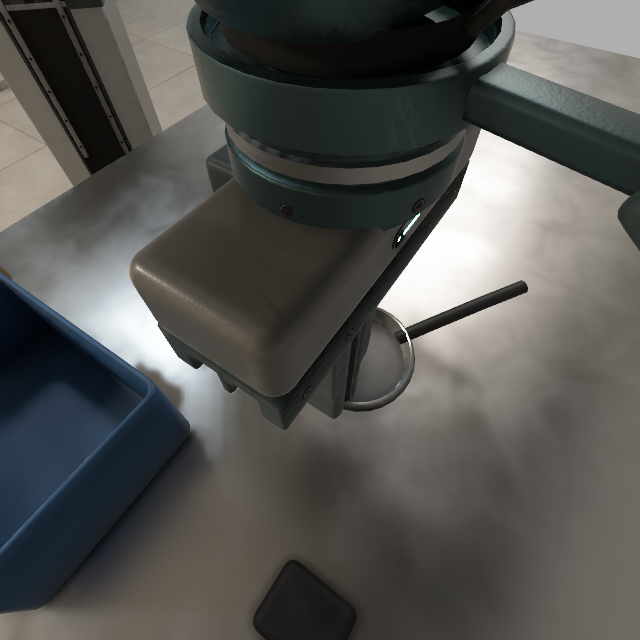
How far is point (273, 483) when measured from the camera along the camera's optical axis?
27.7 centimetres

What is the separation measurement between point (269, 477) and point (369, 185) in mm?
247

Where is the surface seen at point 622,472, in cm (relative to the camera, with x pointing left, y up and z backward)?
(-22.1, -11.1, -27.9)

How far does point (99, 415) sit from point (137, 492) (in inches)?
2.91

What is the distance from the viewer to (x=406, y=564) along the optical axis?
249 millimetres

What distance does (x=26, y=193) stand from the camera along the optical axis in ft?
6.002

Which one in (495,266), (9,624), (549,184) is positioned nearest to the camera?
(9,624)

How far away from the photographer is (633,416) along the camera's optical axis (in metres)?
0.302

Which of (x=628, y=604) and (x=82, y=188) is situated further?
(x=82, y=188)

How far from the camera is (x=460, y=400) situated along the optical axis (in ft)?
1.020

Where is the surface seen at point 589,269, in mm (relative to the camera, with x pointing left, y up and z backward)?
(-273, 51, -387)

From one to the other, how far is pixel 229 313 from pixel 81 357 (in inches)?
12.36

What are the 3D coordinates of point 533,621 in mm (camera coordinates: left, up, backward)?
(-130, -183, -232)

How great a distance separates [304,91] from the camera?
0.065 m

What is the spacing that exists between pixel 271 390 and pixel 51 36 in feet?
3.133

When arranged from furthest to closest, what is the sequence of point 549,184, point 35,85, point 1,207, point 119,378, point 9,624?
point 1,207
point 35,85
point 549,184
point 119,378
point 9,624

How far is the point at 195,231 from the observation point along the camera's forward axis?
0.311 feet

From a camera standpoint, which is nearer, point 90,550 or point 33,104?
point 90,550

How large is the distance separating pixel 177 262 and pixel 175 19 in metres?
3.885

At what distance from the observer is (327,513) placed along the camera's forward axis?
0.872 feet

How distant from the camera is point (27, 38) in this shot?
70.5cm

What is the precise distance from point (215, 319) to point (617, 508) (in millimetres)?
322

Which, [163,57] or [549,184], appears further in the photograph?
[163,57]
